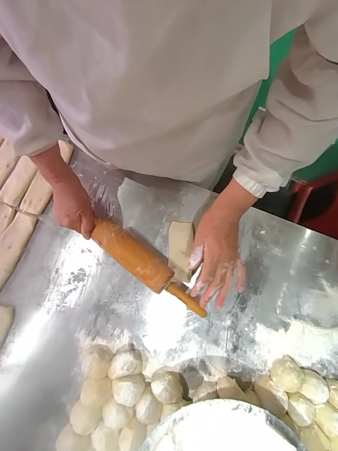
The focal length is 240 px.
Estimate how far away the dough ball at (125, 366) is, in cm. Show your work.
Endpoints: (109, 365), (142, 365)
Physical size ≈ 6.3 cm
Size in pixels = 142 - 109 = 33 px
Depth = focal length · physical size / size in pixels = 240 · 6.3 / 33 = 45.8 cm
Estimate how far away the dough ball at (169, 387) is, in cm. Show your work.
Endpoints: (167, 371), (167, 404)
Physical size ≈ 6.4 cm
Size in pixels = 404 - 371 = 33 px
Depth = focal length · physical size / size in pixels = 240 · 6.4 / 33 = 46.5 cm
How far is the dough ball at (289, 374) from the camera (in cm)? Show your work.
Endpoints: (274, 361), (299, 390)
Physical size ≈ 7.3 cm
Size in pixels = √((299 - 274)² + (390 - 361)²) = 38 px
Depth = focal length · physical size / size in pixels = 240 · 7.3 / 38 = 46.1 cm
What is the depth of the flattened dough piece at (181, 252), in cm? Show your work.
Endpoints: (181, 221), (178, 281)
Physical size ≈ 12.9 cm
Size in pixels = √((181 - 178)² + (281 - 221)²) = 60 px
Depth = focal length · physical size / size in pixels = 240 · 12.9 / 60 = 51.6 cm
